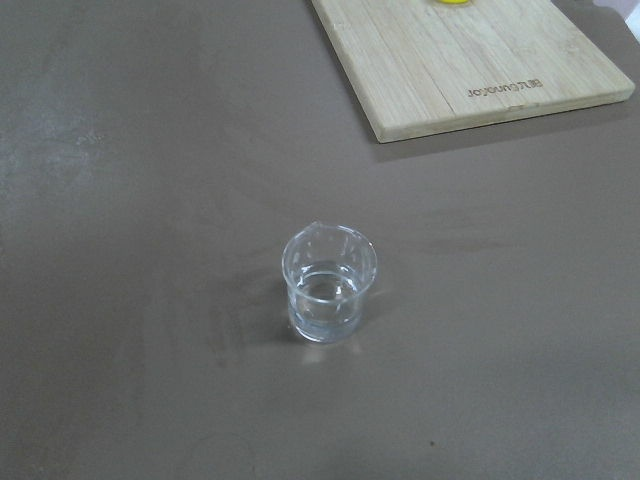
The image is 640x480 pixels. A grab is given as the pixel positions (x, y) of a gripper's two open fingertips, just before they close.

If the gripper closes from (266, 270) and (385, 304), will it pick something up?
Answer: Yes

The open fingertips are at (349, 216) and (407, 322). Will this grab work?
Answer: No

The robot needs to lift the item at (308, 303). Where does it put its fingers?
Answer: [[270, 260], [390, 279]]

